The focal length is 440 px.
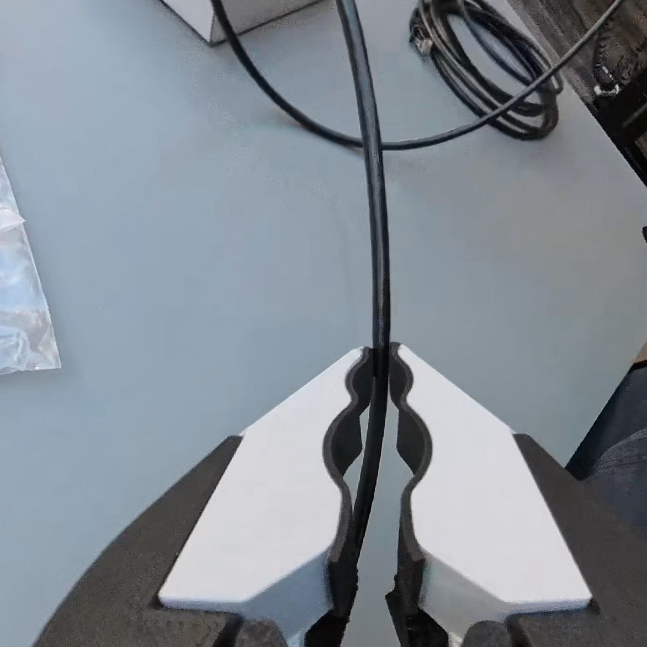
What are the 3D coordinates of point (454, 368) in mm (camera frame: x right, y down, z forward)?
(89, 32, 287)

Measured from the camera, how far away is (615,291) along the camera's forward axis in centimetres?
40.4

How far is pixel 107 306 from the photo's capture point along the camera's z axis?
0.23 meters

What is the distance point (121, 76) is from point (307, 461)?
285 millimetres

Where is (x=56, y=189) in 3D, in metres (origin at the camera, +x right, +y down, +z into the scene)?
(-0.124, -0.060, 0.247)

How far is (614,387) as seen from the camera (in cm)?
34.2

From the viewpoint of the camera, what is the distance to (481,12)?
510 millimetres

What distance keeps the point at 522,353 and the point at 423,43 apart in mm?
305

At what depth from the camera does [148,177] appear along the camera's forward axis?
0.27 m

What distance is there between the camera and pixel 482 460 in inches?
3.22

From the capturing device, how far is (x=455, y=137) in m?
0.38

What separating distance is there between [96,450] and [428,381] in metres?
0.15

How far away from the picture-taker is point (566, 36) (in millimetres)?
2752

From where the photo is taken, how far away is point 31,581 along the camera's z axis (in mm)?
167

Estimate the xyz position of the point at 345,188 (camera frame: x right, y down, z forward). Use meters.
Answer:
(0.019, -0.089, 0.326)

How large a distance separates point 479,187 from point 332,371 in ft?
1.08
